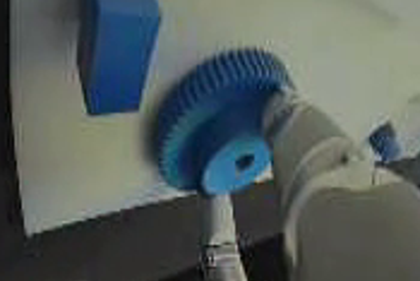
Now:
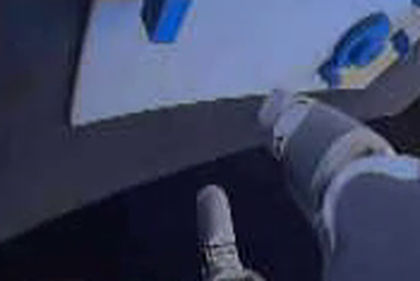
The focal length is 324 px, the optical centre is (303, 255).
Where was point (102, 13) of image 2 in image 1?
[22, 61]
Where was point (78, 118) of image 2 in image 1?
[31, 224]
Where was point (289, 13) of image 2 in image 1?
[339, 60]
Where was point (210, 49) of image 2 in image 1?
hidden
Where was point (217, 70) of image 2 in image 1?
hidden
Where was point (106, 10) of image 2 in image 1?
[30, 56]
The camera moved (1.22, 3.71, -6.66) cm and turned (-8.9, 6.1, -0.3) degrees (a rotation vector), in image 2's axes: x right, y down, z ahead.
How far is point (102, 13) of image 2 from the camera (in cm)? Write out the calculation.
Same point in image 1: (22, 61)
Lens distortion: too large to triangulate
Depth ≈ 10.9 cm
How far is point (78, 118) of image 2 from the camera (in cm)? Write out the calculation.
Same point in image 1: (31, 224)
Lens distortion: too large to triangulate
Depth ≈ 15.5 cm
